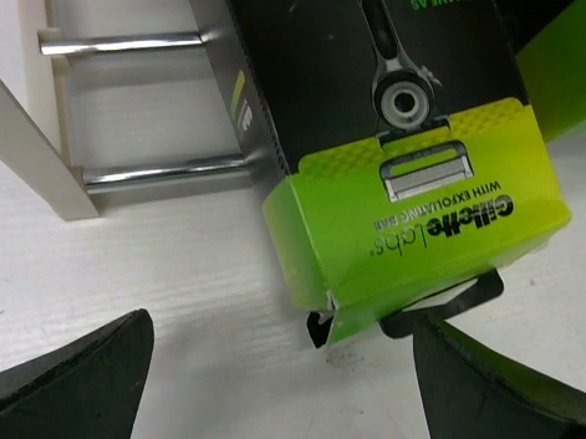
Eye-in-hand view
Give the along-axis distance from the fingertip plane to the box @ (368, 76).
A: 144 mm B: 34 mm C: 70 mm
C
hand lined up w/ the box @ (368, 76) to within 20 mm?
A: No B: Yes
A
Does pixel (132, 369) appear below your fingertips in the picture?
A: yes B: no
A
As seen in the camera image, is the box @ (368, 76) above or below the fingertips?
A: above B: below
A
